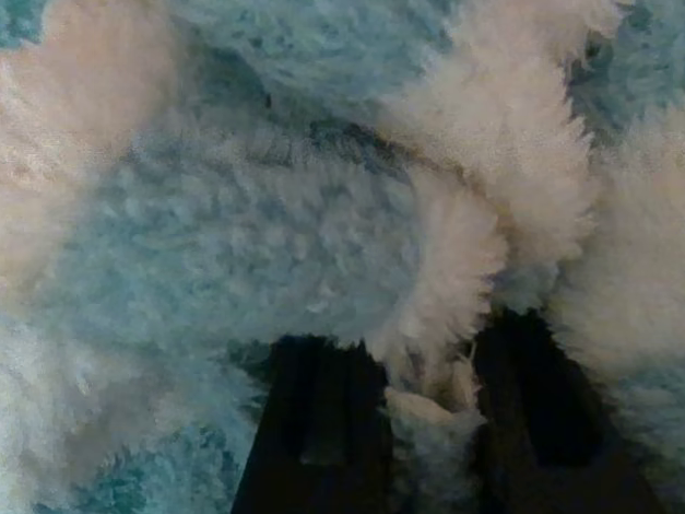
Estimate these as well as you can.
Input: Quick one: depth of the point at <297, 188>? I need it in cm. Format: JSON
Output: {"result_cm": 8.6}
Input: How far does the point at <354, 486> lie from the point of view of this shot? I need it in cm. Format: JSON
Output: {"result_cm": 7.6}
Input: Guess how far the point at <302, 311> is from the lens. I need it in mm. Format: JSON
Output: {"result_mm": 90}
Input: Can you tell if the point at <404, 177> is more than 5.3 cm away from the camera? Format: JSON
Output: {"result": true}
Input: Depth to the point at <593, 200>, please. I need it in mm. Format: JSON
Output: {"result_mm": 93}
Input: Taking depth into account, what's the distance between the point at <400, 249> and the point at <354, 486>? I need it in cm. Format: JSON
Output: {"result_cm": 3.0}
